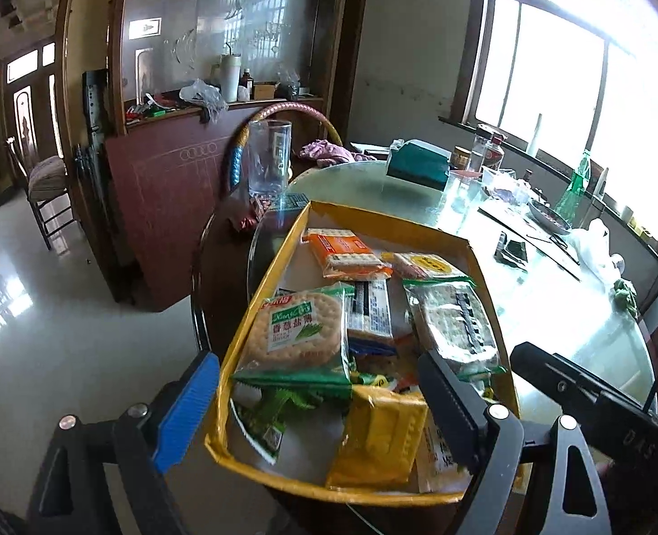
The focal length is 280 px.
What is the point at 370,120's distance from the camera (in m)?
1.779

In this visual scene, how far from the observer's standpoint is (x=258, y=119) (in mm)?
1181

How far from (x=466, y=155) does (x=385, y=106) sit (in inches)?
43.40

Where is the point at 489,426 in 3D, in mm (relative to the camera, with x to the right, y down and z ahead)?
(48, 46, 62)

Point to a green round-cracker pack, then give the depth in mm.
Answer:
(297, 335), 185 mm

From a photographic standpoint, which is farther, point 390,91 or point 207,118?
point 390,91

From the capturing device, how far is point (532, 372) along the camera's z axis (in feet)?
0.341

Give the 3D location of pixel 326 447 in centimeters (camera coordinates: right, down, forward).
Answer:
(0.0, 12.4, 16.2)

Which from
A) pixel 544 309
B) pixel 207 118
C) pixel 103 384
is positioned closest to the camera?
pixel 544 309

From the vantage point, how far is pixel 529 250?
474mm

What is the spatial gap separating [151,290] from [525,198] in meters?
1.519

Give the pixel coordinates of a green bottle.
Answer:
(574,191)

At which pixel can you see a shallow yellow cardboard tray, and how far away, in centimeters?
[476,271], 30.8 centimeters

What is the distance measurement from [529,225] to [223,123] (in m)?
1.262

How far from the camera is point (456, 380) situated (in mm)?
84

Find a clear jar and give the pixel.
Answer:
(270, 157)

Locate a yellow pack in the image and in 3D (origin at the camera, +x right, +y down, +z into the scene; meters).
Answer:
(382,438), at (0.032, 0.100, 0.139)

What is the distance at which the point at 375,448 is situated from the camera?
0.447ft

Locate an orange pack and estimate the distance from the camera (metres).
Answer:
(342,254), 0.273 metres

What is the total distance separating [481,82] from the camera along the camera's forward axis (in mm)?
1285

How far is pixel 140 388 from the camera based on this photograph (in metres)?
0.829

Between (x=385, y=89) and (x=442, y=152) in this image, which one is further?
(x=385, y=89)

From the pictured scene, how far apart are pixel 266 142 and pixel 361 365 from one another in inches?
16.46
